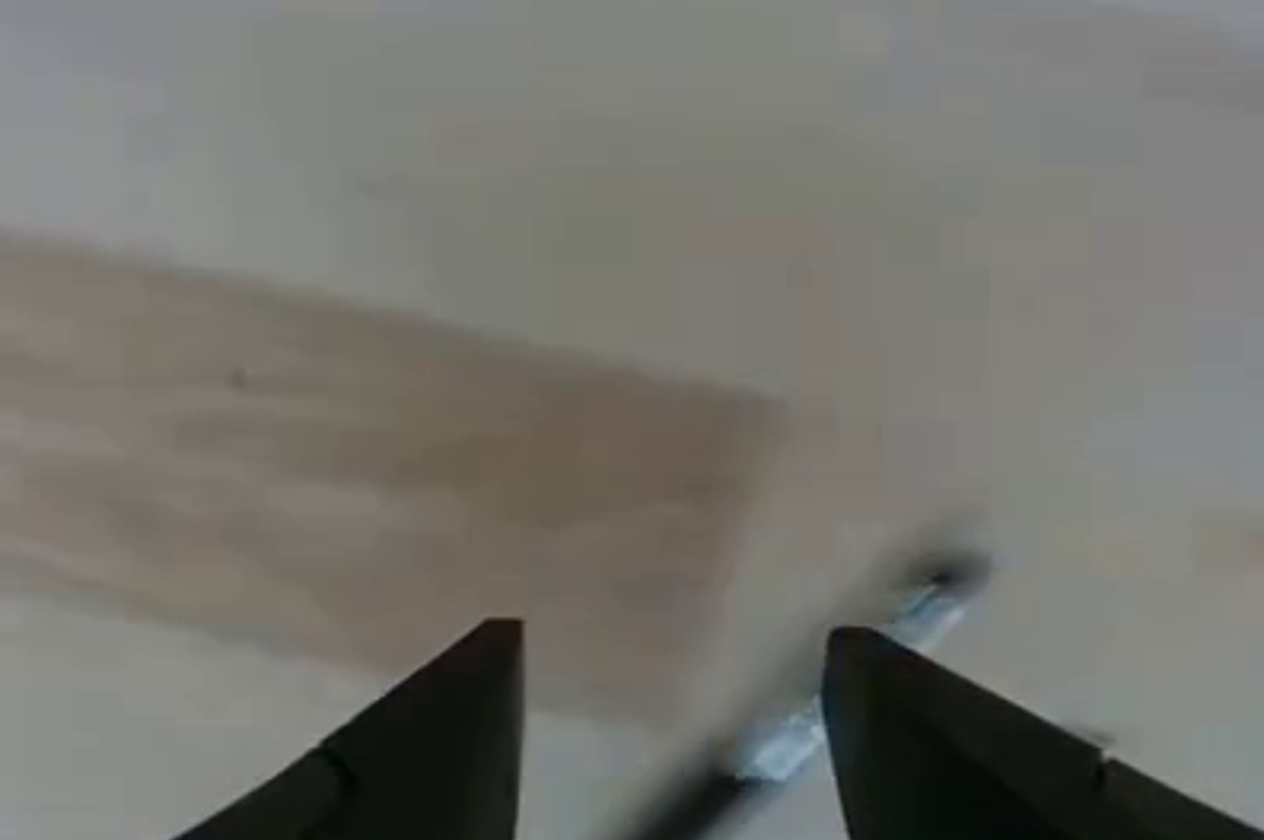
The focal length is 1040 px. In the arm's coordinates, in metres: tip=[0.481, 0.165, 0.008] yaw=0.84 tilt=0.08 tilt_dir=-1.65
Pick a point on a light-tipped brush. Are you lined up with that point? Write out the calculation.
Light-tipped brush: pixel (791, 742)
Spot straight below the gripper: (677, 591)
Error right in the picture ≈ 0.015 m
Error up in the picture ≈ -0.021 m
Picture right, in the arm's axes = (cos(yaw), sin(yaw)) = (cos(0.84), sin(0.84)) = (0.667, 0.745)
Picture up, in the arm's axes = (-sin(yaw), cos(yaw)) = (-0.745, 0.667)
Move = error right × picture right + error up × picture up = 0.015 × (0.667, 0.745) + (-0.021) × (-0.745, 0.667) = (0.026, -0.003) m
Target = tip + move = (0.481, 0.165) + (0.026, -0.003) = (0.507, 0.162) m
Distance to move = √(0.026² + (-0.003)²) = 0.026 m
Lined up (within 0.02 m)? 0.026 ≥ 0.02, so no
